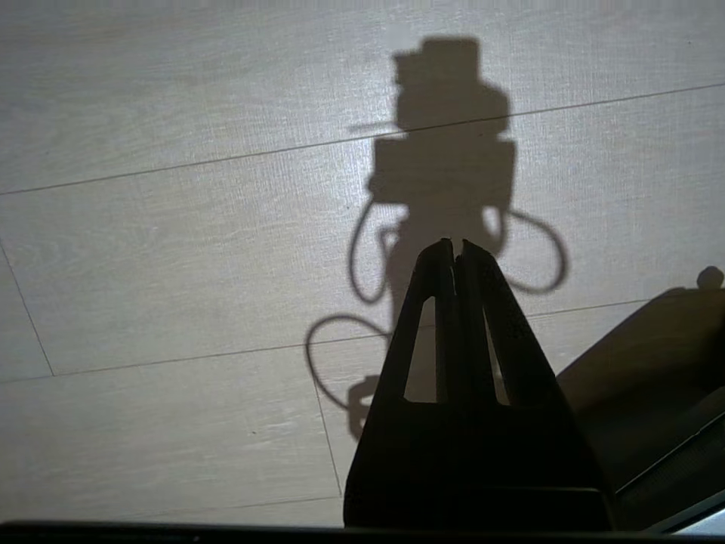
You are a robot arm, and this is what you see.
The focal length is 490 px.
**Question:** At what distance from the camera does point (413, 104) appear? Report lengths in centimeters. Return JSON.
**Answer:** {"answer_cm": 44.4}

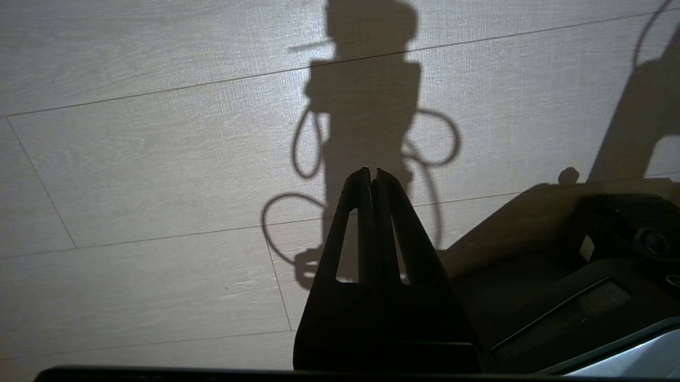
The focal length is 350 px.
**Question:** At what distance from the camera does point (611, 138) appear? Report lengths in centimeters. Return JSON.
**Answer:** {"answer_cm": 42.7}

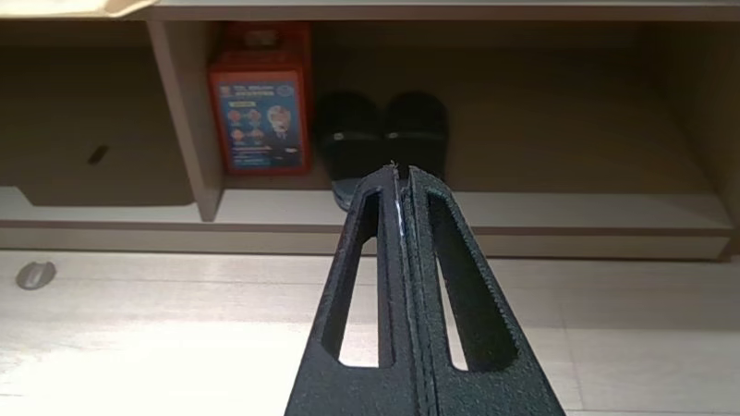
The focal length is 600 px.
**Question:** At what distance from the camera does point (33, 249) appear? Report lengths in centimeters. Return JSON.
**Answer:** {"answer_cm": 95.4}

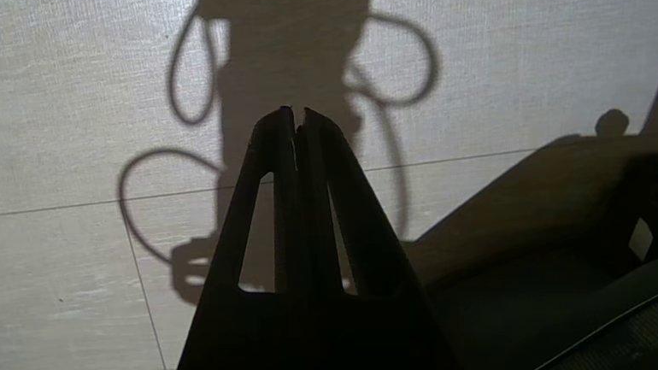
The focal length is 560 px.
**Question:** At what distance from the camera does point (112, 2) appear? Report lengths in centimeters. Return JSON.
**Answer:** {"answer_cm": 39.1}

